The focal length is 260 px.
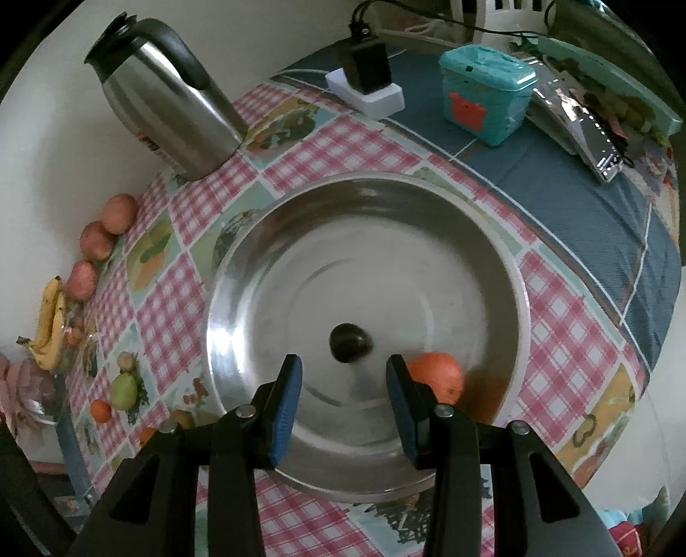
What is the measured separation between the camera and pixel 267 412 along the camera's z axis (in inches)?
3.09

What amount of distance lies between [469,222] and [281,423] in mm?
159

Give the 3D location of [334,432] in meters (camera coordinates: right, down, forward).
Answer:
(-0.006, 0.100, 0.171)

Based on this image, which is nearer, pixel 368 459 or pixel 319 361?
pixel 368 459

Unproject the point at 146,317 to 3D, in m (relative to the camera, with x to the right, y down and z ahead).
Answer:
(-0.243, 0.029, 0.261)

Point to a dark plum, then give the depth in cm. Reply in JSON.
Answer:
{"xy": [348, 342], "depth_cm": 16.9}

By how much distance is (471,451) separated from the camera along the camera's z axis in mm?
53

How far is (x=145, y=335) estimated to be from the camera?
25.3 centimetres

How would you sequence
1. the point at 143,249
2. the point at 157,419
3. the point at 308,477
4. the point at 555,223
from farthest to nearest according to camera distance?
the point at 143,249, the point at 157,419, the point at 555,223, the point at 308,477

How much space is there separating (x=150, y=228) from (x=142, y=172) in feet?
0.492

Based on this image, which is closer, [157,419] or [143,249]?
[157,419]

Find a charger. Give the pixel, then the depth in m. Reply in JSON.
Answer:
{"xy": [365, 81], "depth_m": 0.204}

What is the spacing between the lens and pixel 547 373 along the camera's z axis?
0.138 meters

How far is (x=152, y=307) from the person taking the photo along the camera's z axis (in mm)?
260

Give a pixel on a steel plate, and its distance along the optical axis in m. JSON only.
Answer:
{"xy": [493, 265], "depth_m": 0.149}

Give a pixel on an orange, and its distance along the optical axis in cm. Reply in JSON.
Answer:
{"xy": [437, 377], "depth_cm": 13.5}

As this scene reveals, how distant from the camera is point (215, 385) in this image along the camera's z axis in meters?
0.174

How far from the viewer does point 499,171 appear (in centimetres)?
19.1

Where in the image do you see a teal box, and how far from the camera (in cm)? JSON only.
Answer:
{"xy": [487, 93], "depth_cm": 14.5}

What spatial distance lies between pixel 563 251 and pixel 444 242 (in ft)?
0.360

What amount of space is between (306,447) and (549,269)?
0.750 feet

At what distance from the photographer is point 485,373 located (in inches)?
5.78
